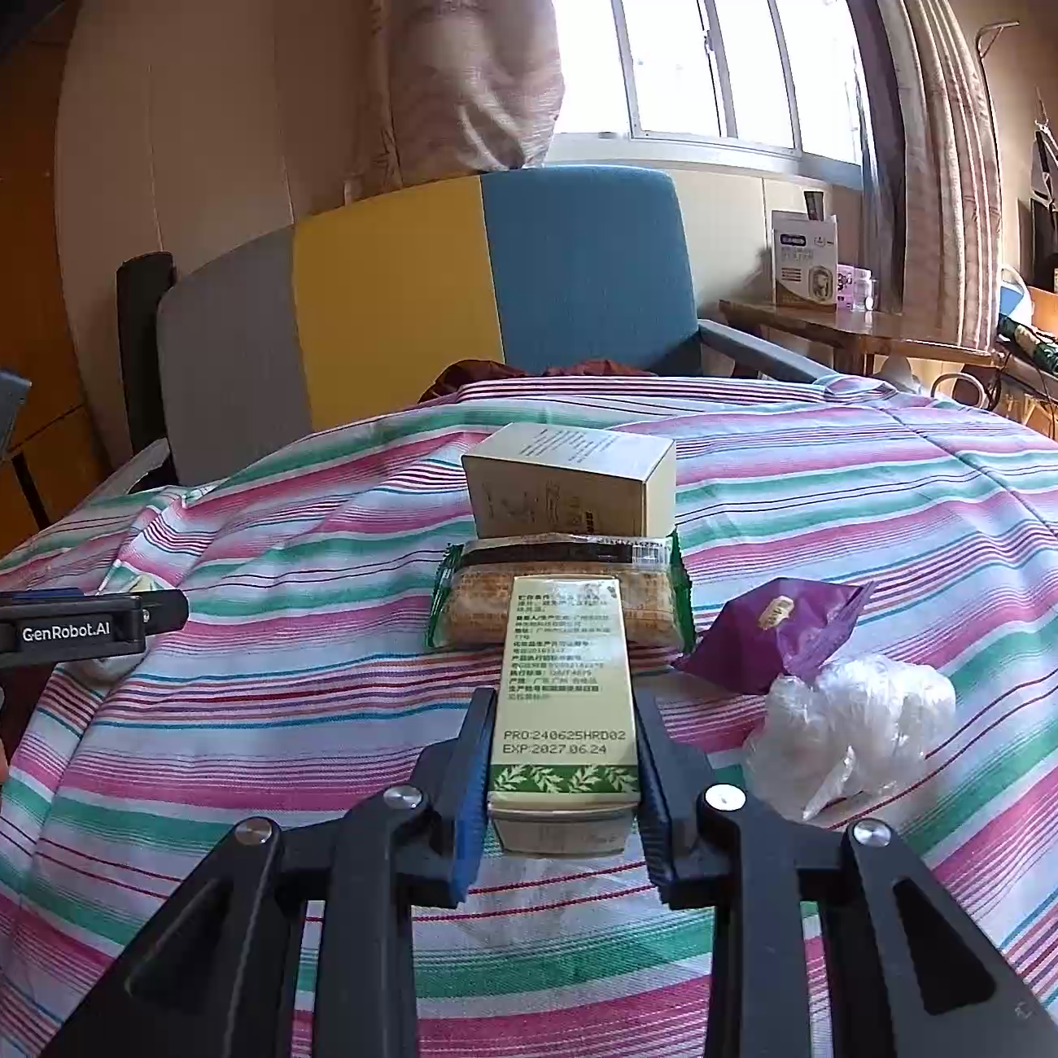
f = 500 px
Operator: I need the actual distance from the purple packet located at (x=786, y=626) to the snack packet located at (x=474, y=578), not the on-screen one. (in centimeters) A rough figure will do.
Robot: 12 cm
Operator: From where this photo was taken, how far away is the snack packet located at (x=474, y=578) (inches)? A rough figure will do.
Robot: 8 in
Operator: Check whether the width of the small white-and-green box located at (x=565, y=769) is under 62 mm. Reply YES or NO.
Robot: YES
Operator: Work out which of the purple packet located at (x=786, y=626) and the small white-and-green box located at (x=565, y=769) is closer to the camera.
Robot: the small white-and-green box
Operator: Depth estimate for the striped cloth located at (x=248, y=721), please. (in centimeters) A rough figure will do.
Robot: 17 cm
